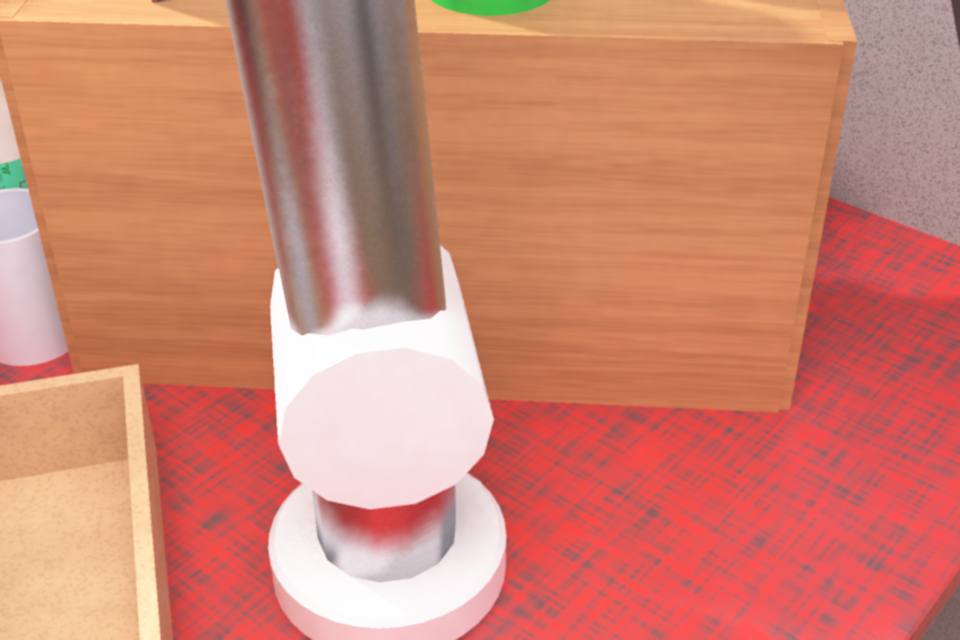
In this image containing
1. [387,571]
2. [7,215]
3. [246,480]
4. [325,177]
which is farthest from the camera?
[7,215]

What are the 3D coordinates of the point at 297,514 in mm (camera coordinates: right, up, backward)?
(-112, -120, -813)

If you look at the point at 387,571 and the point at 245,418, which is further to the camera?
the point at 245,418

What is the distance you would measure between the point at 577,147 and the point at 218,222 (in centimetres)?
24.4

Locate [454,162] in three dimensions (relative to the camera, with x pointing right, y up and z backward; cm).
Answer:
(-1.6, 10.0, -83.4)

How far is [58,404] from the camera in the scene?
2.812ft

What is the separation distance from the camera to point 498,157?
2.720 ft

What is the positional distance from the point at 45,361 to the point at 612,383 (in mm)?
422

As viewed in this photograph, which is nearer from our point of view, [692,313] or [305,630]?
[305,630]

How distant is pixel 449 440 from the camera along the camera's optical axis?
685 mm

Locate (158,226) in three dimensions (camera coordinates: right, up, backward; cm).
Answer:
(-21.5, 6.2, -88.1)

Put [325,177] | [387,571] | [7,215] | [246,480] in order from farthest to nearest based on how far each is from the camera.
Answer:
[7,215]
[246,480]
[387,571]
[325,177]

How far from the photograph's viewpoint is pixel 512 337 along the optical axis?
3.004 feet

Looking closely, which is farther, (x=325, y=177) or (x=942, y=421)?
(x=942, y=421)

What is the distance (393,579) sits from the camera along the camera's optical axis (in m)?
0.769

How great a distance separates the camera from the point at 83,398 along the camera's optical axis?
2.819 ft

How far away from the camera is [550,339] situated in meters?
0.914

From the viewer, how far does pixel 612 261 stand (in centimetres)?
87.1

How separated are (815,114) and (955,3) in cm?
20.3

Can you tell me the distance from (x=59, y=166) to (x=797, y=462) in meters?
0.529

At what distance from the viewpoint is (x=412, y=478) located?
69.7 cm

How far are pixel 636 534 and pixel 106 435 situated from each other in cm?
35.7

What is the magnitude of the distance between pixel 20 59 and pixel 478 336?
34.6cm
